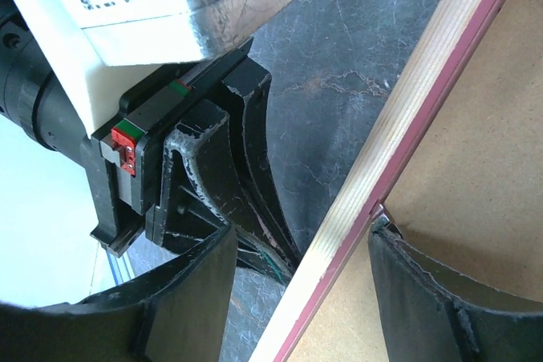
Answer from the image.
The hardboard near (516, 200) is located 0.082 metres from the end effector's fingertips.
